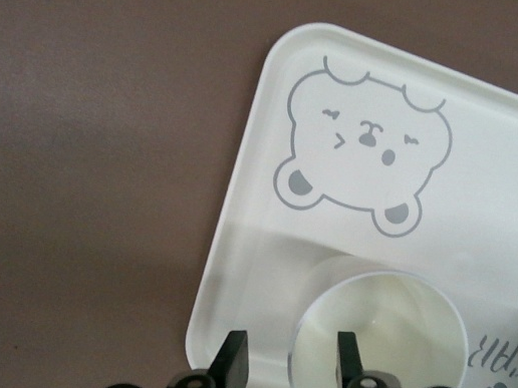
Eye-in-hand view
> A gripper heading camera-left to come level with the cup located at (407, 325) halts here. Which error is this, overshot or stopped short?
Overshot.
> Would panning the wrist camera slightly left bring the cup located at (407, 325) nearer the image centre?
No.
